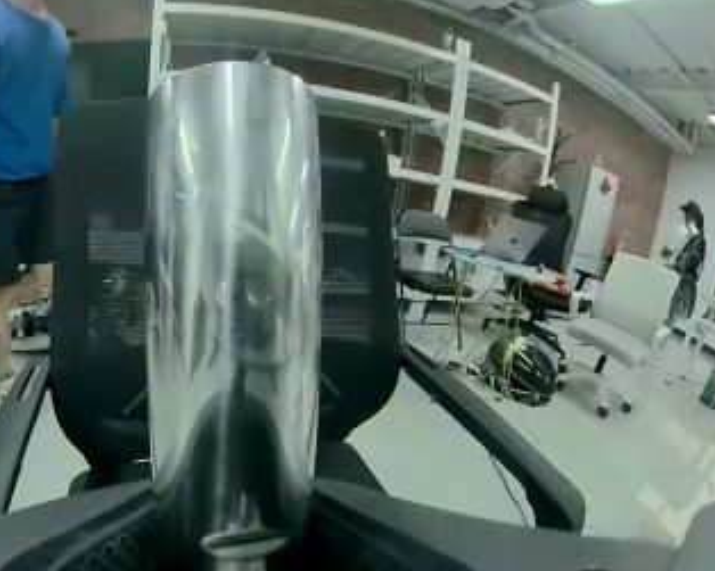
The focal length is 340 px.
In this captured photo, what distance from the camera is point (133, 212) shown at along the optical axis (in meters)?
0.37

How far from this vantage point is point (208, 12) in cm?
172.2

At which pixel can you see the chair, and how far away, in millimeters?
(96, 305), 329 millimeters

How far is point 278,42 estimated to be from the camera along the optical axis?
2.33 meters

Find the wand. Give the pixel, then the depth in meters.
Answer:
[231, 262], 0.069 meters

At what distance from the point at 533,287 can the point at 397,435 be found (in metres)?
1.77

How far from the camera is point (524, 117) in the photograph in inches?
140.72

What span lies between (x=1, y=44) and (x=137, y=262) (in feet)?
2.97

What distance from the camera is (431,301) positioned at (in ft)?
10.39

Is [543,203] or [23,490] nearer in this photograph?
[23,490]

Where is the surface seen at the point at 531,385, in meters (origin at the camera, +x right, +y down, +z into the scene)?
(1.008, 0.537, 1.984)

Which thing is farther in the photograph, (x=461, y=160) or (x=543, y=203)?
(x=461, y=160)

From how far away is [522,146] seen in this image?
295.7 centimetres

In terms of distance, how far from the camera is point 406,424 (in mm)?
1535

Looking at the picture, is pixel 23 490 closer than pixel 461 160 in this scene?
Yes

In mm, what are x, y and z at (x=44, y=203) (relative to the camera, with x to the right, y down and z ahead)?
(-1001, -309, 825)

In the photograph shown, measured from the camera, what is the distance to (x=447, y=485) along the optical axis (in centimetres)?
123.3

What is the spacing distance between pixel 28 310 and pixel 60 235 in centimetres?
176.9

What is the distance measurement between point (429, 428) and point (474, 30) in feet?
11.90
